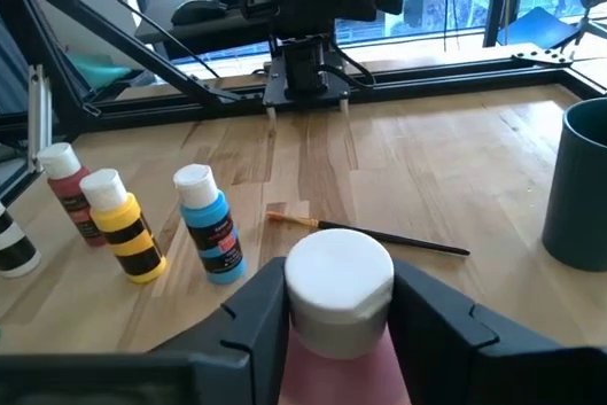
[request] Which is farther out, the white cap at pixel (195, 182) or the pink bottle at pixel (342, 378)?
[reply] white cap
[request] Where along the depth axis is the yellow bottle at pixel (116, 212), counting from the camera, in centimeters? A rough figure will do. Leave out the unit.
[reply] 27
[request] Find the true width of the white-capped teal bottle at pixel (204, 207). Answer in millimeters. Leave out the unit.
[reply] 31
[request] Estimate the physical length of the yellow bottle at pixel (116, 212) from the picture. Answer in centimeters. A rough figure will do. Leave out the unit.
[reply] 10
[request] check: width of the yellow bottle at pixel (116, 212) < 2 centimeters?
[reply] No.
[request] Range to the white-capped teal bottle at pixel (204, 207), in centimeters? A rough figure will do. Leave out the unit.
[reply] 26
